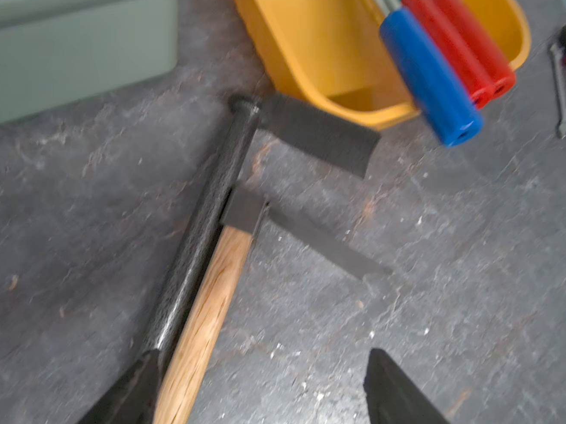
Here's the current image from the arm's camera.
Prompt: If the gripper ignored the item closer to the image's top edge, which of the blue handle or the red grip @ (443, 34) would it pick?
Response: the blue handle

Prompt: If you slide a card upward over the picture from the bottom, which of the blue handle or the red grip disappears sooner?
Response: the blue handle

